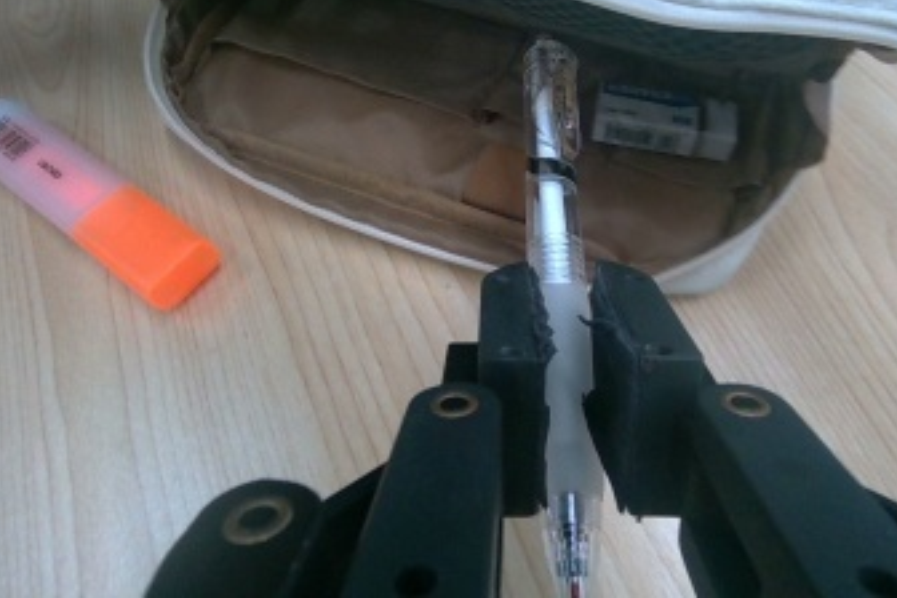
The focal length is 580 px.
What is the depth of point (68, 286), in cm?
18.4
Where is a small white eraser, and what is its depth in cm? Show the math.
Pixel: (660, 113)
Opposite edges: (597, 111), (734, 134)
Apparent size = sqrt((734 - 597)^2 + (134 - 111)^2) = 139 px
True size ≈ 4.2 cm
Distance from the camera = focal length * true size / apparent size = 580 * 4.2 / 139 = 17.5 cm
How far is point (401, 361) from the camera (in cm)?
16.6
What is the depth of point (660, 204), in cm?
17.9
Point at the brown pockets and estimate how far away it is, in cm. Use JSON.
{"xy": [385, 118], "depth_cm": 20.6}
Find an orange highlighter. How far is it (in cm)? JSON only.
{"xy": [81, 198], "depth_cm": 18.3}
